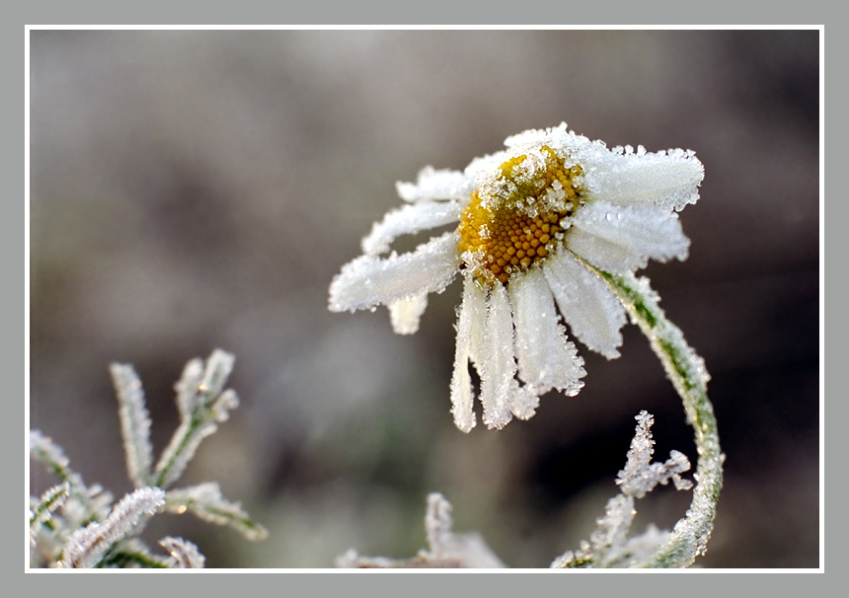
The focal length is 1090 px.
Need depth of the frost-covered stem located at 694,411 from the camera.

0.084 meters

